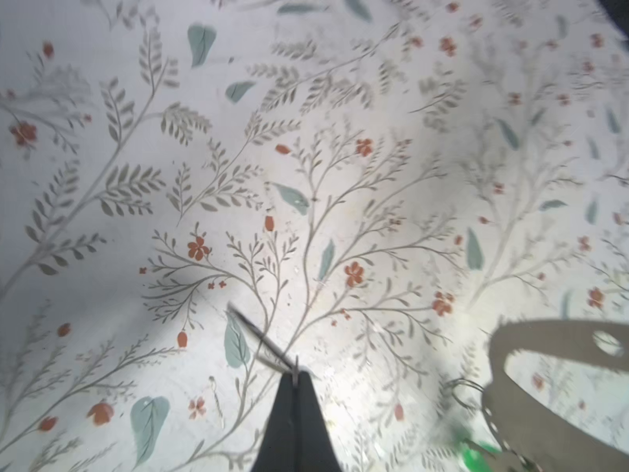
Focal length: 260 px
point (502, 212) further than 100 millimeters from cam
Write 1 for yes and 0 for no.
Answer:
1
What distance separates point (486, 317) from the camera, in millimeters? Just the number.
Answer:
221
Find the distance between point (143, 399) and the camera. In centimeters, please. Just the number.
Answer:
14.2
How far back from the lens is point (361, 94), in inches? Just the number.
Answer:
8.3
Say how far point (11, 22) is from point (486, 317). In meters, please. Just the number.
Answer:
0.369
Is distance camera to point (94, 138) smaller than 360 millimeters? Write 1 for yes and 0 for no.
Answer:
1
